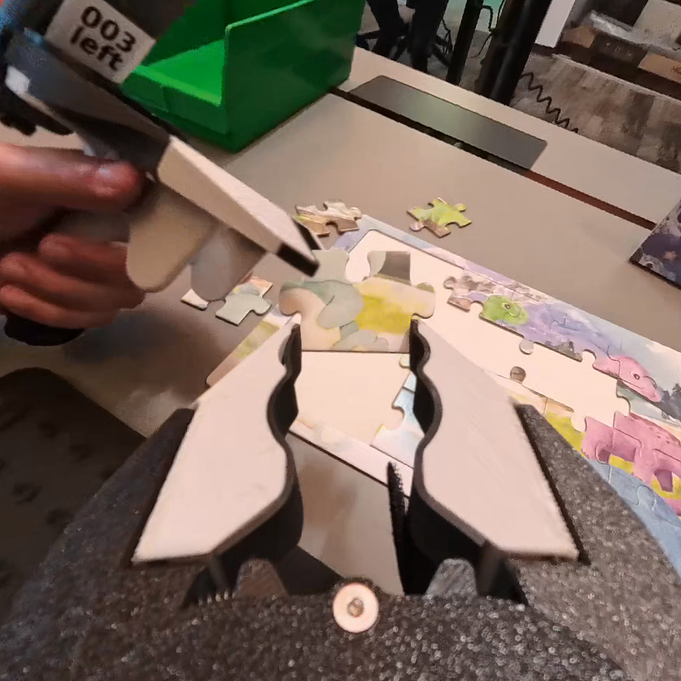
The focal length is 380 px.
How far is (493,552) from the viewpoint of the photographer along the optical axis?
59 mm

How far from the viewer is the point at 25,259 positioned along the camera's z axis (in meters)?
0.19

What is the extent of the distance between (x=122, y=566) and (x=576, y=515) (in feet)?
0.25

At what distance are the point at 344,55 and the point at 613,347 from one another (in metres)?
0.47

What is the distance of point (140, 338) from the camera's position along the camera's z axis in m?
0.25

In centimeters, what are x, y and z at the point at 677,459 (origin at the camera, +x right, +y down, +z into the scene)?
(22.1, 7.9, 23.2)

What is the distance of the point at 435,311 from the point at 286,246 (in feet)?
0.58

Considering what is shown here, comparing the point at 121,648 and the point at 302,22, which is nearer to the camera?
the point at 121,648

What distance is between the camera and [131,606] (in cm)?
5.5

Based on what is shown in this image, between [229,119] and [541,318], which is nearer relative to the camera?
[541,318]

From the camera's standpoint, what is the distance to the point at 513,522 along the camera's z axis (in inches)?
2.47

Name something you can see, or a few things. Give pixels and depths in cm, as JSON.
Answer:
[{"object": "green bin", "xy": [250, 57], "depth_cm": 35.3}]

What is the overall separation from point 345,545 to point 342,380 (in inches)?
3.84

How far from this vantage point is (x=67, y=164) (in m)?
0.16

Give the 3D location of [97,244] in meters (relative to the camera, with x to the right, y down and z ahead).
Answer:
(-0.112, -0.043, 0.188)

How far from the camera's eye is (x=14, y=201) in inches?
6.67

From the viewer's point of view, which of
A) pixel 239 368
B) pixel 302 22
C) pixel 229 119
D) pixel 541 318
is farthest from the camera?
pixel 302 22

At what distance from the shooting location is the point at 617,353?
0.28 meters
